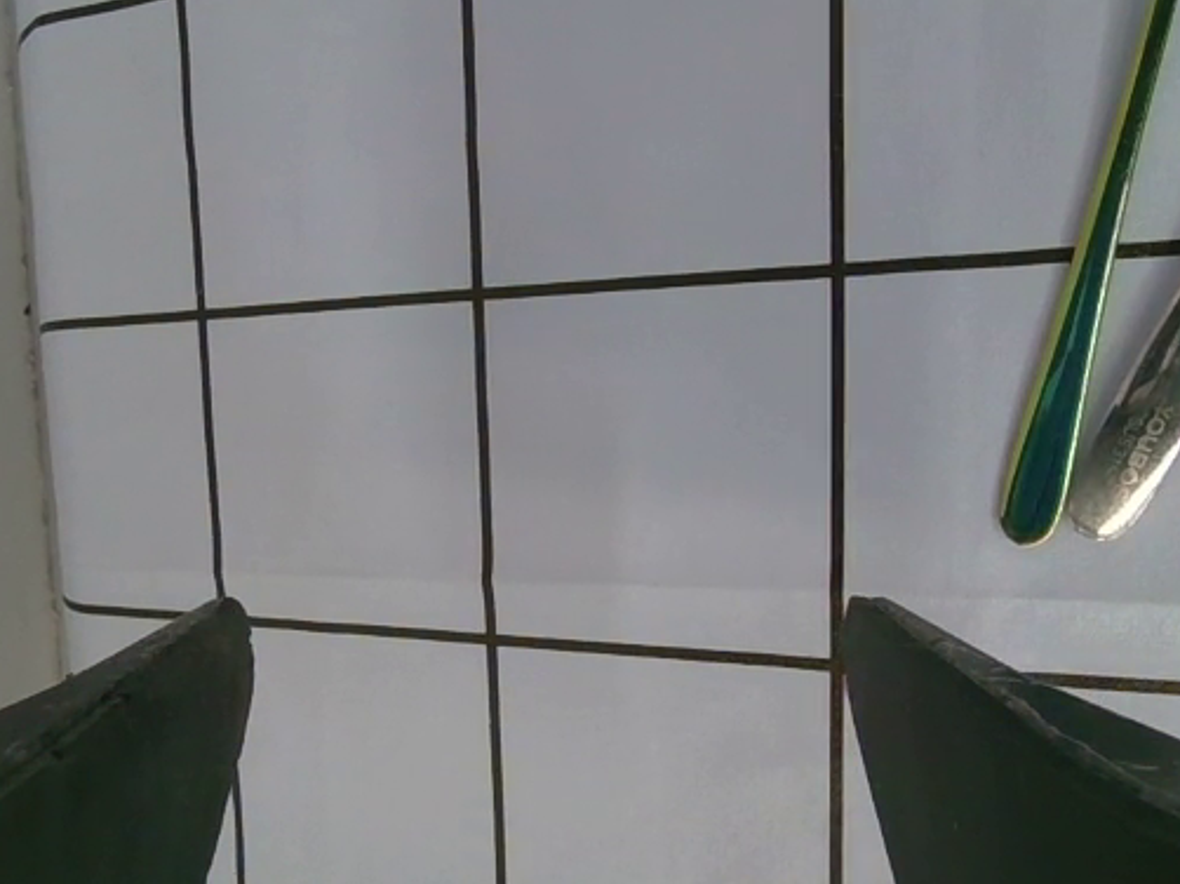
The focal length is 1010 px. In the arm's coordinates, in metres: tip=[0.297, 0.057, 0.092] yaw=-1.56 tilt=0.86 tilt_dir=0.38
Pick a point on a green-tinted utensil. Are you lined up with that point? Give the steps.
Green-tinted utensil: at (1047, 440)
Going straight down, the gripper lands at: (695, 550)
Gap right in the picture: about 0.070 m
Gap up in the picture: about 0.025 m
Picture right, in the arm's axes = (cos(yaw), sin(yaw)) = (cos(-1.56), sin(-1.56)) = (0.011, -1.000)
Picture up, in the arm's axes = (-sin(yaw), cos(yaw)) = (1.000, 0.011)
Move = gap right * picture right + gap up * picture up = 0.070 * (0.011, -1.000) + 0.025 * (1.000, 0.011) = (0.026, -0.070) m
Goal = tip + move = (0.297, 0.057) + (0.026, -0.070) = (0.323, -0.013) m
Length of the move = sqrt(0.026^2 + (-0.070)^2) = 0.075 m
Lined up (within 0.02 m)? 0.075 >= 0.02, so no
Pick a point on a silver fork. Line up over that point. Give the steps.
Silver fork: at (1150, 417)
Going straight down, the gripper lands at: (695, 550)
Gap right in the picture: about 0.087 m
Gap up in the picture: about 0.029 m
Picture right, in the arm's axes = (cos(yaw), sin(yaw)) = (cos(-1.56), sin(-1.56)) = (0.011, -1.000)
Picture up, in the arm's axes = (-sin(yaw), cos(yaw)) = (1.000, 0.011)
Move = gap right * picture right + gap up * picture up = 0.087 * (0.011, -1.000) + 0.029 * (1.000, 0.011) = (0.030, -0.087) m
Goal = tip + move = (0.297, 0.057) + (0.030, -0.087) = (0.327, -0.030) m
Length of the move = sqrt(0.030^2 + (-0.087)^2) = 0.092 m
Lined up to begin with (within 0.02 m)? 0.092 >= 0.02, so no
